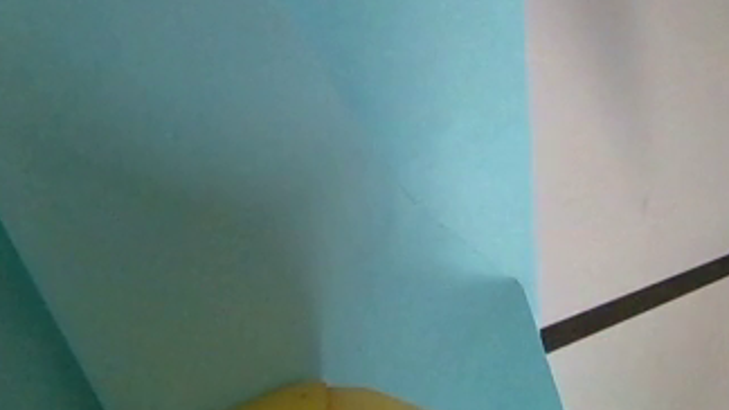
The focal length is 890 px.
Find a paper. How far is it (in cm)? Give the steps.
Pixel: (221, 239)
Edges: (5, 225), (293, 2)
Size in the image = sqrt((293 - 5)^2 + (225 - 2)^2) = 364 px
Physical size: about 3.5 cm
Depth = focal length * physical size / size in the image = 890 * 3.5 / 364 = 8.6 cm
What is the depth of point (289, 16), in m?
0.089
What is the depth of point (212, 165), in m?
0.084
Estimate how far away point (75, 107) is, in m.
0.075
